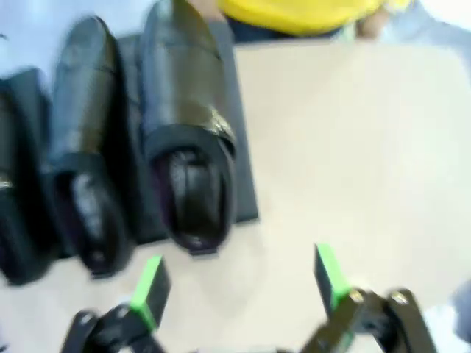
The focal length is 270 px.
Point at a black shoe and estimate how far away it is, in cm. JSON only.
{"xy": [187, 132], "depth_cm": 19.5}
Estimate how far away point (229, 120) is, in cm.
28.9
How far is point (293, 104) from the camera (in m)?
0.394
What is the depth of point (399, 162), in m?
0.421
